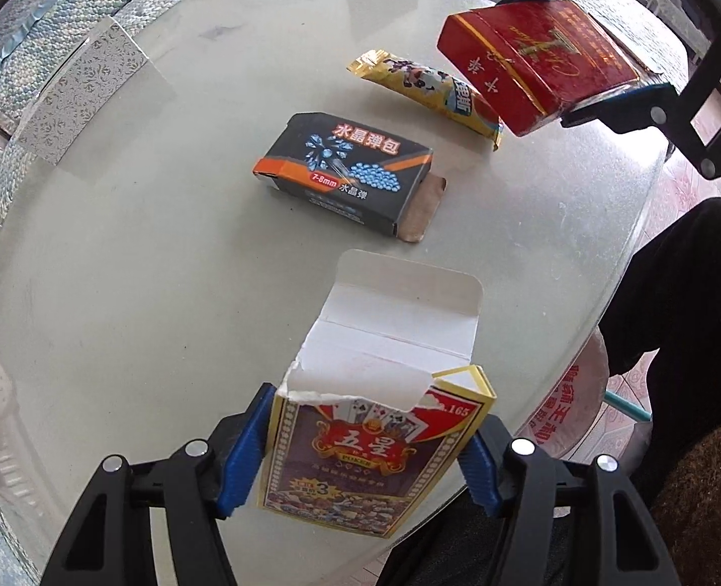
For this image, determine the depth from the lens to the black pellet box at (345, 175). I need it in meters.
0.151
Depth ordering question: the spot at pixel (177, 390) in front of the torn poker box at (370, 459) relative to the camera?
no
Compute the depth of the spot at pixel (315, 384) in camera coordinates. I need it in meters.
0.088
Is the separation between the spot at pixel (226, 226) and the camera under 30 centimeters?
yes
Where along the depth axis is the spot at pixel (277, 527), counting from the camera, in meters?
0.153
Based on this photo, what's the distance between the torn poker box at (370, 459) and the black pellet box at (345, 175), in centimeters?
13.0
